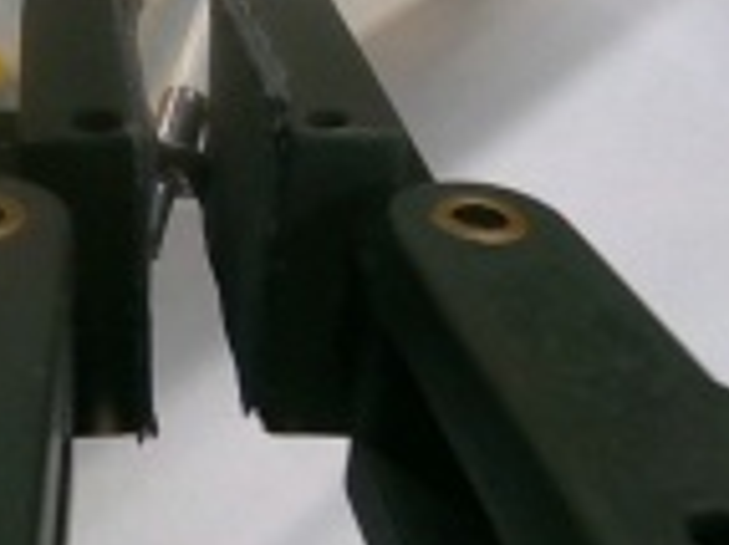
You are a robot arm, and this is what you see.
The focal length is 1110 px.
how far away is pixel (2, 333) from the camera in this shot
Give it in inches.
~2.6 inches
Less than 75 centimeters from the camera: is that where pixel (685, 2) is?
Yes
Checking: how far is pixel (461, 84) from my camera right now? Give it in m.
~0.504 meters
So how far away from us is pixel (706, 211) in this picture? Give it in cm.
~50.9 centimeters
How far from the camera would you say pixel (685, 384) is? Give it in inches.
~2.8 inches
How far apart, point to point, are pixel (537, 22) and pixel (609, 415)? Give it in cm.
~49.0 centimeters
